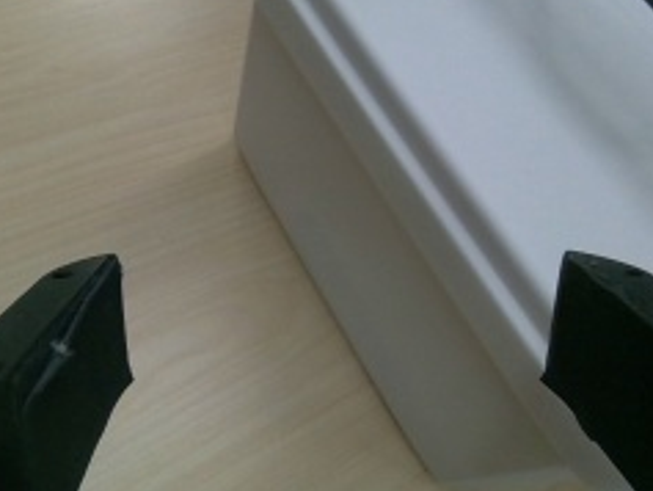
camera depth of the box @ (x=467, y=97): 190 mm.
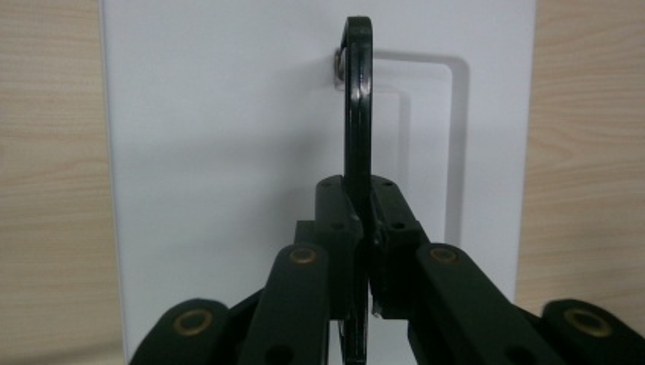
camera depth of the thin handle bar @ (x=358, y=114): 91 mm.
